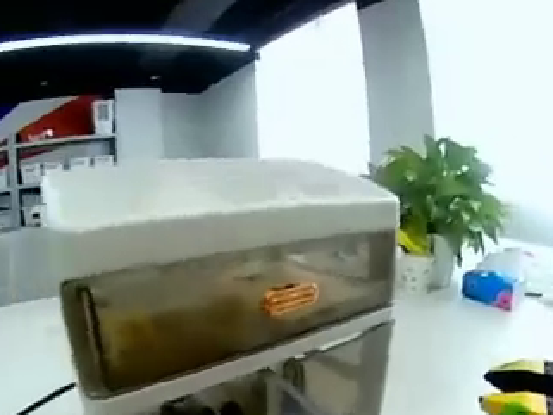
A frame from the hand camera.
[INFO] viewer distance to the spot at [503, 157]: 6.6 feet
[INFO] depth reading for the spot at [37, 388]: 1.2 feet
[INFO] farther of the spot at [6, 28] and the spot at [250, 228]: The spot at [6, 28]
